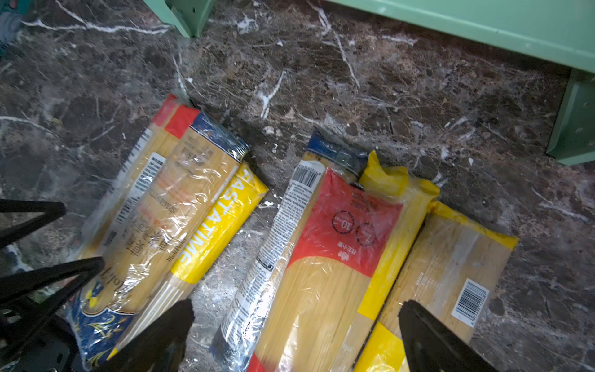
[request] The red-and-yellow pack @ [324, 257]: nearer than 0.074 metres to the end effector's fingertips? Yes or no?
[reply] No
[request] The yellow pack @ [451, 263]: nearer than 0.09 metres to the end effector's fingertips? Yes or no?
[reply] No
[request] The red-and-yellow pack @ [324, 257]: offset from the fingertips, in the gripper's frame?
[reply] Right 0.030 metres, down 0.051 metres, forward 0.086 metres
